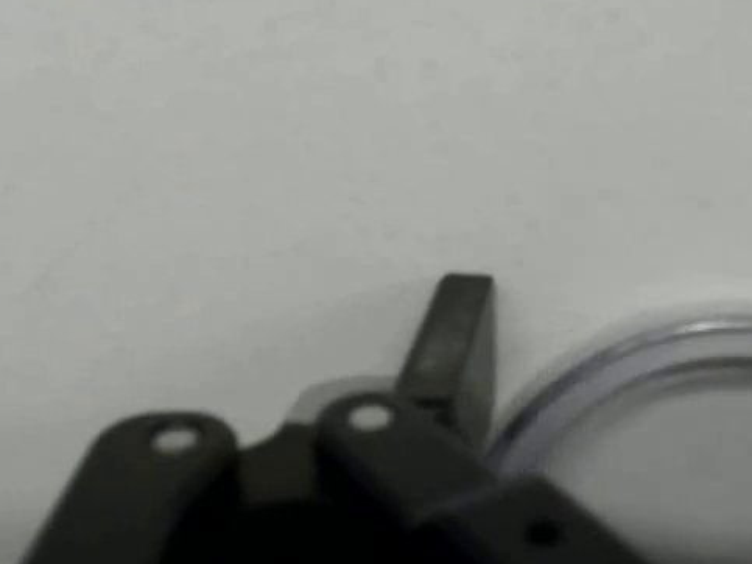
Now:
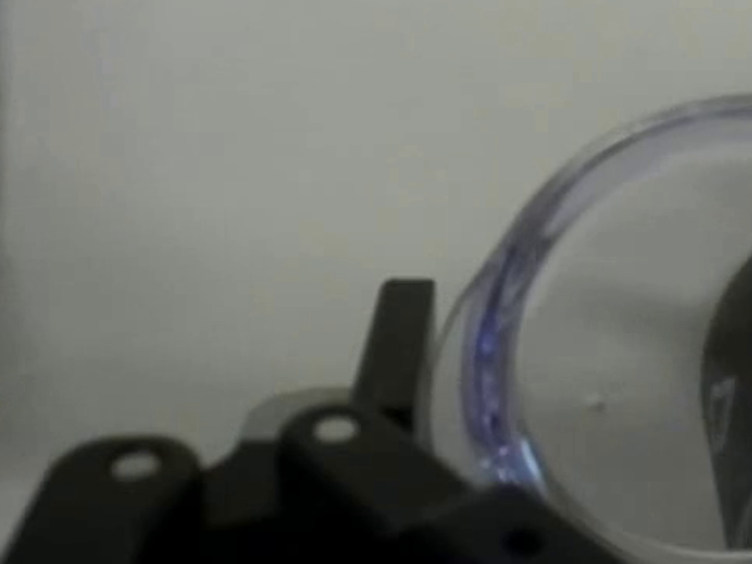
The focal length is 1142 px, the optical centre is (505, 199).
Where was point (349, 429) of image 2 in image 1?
on the gripper
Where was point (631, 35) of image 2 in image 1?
out of view
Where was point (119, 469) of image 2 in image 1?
on the gripper
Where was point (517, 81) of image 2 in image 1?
out of view
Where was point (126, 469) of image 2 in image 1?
on the gripper
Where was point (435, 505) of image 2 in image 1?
on the gripper
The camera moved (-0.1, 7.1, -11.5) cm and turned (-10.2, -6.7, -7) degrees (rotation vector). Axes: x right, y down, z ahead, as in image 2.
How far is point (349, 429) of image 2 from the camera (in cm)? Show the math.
In image 1: it moves with the camera, so can't triangulate
Depth ≈ 11.6 cm
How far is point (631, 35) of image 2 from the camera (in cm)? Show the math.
In image 1: out of view, so can't triangulate
Depth ≈ 29.0 cm
